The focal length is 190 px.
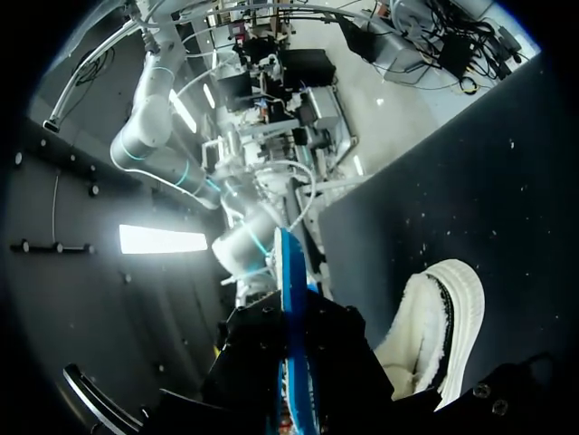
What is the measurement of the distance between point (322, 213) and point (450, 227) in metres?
0.507

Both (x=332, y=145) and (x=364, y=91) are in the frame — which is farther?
(x=332, y=145)

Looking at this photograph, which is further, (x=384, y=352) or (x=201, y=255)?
(x=201, y=255)

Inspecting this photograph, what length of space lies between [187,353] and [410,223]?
13.006 ft

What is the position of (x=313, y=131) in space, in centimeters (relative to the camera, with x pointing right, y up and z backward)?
(22.1, 110.2, -213.3)

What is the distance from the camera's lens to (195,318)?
3.161 metres

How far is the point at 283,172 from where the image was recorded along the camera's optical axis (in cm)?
440.8

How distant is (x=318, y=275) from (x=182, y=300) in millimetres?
2956

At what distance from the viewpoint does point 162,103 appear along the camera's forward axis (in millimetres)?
321

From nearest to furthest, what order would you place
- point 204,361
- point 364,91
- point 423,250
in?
1. point 423,250
2. point 364,91
3. point 204,361

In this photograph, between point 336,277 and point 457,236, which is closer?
point 457,236

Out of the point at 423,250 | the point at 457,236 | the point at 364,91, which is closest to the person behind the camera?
the point at 457,236

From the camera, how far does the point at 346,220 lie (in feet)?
1.383

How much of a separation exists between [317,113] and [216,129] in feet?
14.931

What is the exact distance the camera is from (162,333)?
6.853 feet

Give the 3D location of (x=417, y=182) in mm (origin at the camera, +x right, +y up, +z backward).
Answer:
(129, 43, -170)

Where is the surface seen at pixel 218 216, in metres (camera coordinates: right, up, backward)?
(-2.098, 0.185, -4.948)

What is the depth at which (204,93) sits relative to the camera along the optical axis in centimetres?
454.3

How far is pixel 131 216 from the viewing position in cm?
199.2

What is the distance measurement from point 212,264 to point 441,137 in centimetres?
495.7

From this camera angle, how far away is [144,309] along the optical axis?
188.9 centimetres

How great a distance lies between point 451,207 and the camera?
12.8 cm

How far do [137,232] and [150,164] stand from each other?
172.5cm
